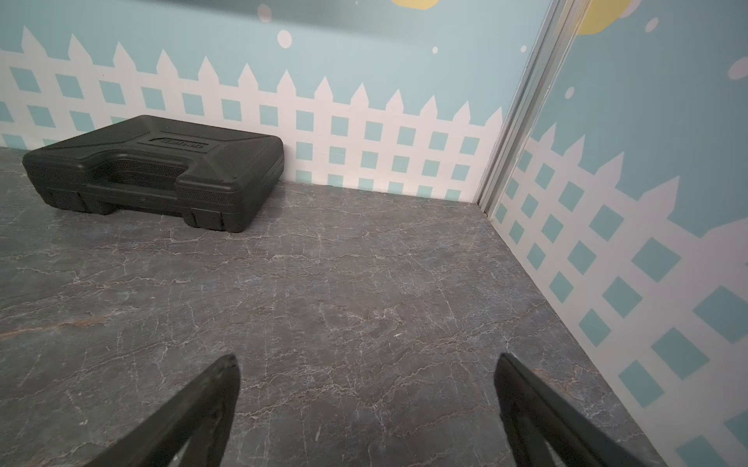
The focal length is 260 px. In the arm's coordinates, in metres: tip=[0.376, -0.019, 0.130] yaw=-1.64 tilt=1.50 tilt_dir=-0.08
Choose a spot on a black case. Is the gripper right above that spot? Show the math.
Black case: pixel (203, 172)
Where the gripper would land: below the picture
Error right in the picture ≈ -0.191 m
Error up in the picture ≈ 0.233 m
Picture right, in the arm's axes = (cos(yaw), sin(yaw)) = (cos(-1.64), sin(-1.64)) = (-0.069, -0.998)
Picture up, in the arm's axes = (-sin(yaw), cos(yaw)) = (0.998, -0.069)
Move = error right · picture right + error up · picture up = -0.191 · (-0.069, -0.998) + 0.233 · (0.998, -0.069) = (0.246, 0.175) m
New position = tip + move = (0.376, -0.019) + (0.246, 0.175) = (0.622, 0.156) m
Distance to move = √(0.246² + 0.175²) = 0.302 m
Lined up (within 0.02 m)? 0.302 ≥ 0.02, so no
